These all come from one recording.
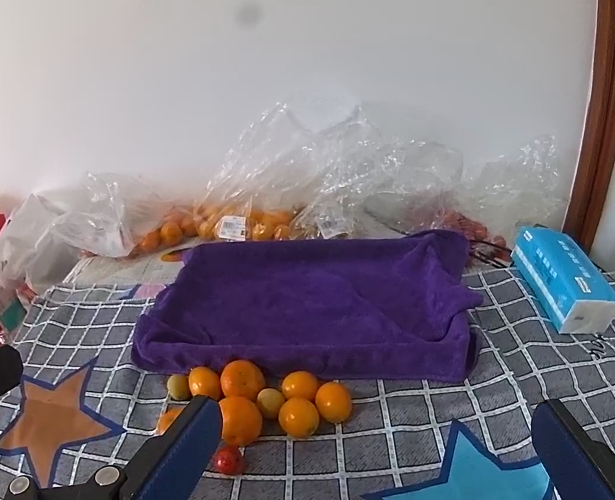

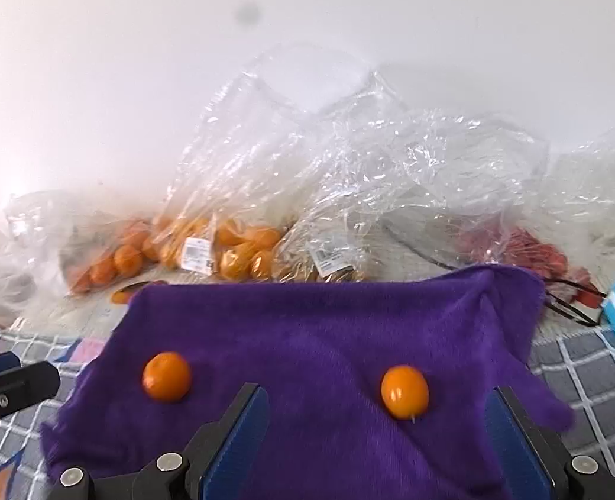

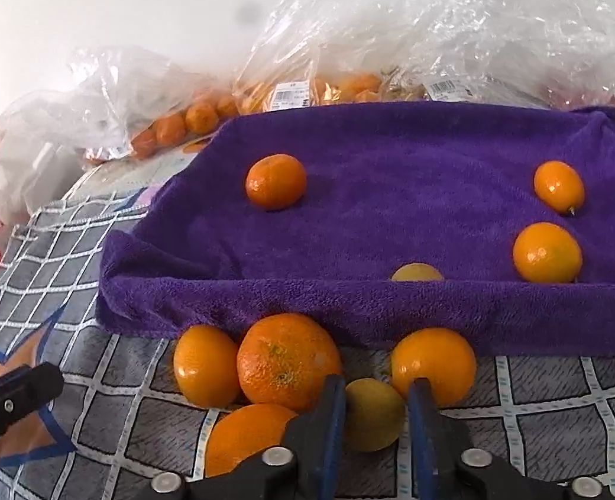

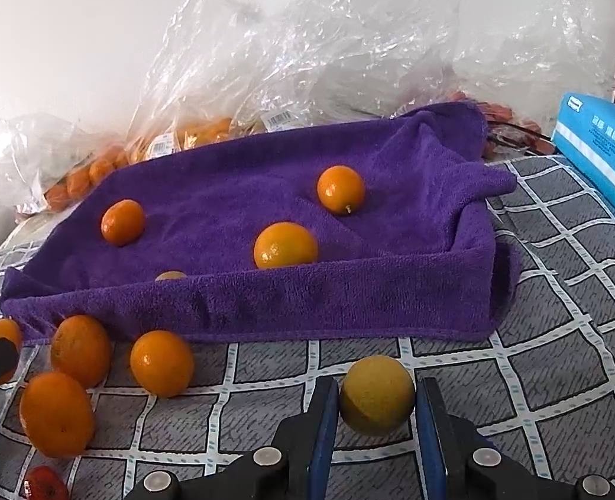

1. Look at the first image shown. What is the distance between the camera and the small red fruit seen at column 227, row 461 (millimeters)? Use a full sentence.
The small red fruit seen at column 227, row 461 sits 244 millimetres from the camera.
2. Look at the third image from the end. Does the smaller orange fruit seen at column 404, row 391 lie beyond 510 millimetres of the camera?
Nope
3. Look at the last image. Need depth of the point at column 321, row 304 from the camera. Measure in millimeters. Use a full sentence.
The z-distance from the camera to the point at column 321, row 304 is 159 millimetres.
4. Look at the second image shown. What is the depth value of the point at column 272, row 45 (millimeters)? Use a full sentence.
The point at column 272, row 45 appears at a camera distance of 372 millimetres.
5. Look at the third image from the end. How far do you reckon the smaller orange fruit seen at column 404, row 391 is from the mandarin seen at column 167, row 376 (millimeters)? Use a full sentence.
The estimated distance from the mandarin seen at column 167, row 376 to the smaller orange fruit seen at column 404, row 391 is 177 millimetres.
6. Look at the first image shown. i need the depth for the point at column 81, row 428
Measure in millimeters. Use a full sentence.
From the lens, the point at column 81, row 428 is about 286 millimetres away.
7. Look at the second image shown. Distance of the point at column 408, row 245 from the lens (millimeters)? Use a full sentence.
Looking through the camera, the point at column 408, row 245 is about 322 millimetres away.
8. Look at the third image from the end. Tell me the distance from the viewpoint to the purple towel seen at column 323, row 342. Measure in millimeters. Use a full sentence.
Measured from the camera, the purple towel seen at column 323, row 342 is 289 millimetres away.
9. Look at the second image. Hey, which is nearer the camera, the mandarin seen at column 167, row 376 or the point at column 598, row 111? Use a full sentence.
Out of the mandarin seen at column 167, row 376 and the point at column 598, row 111, closest to the camera is the mandarin seen at column 167, row 376.
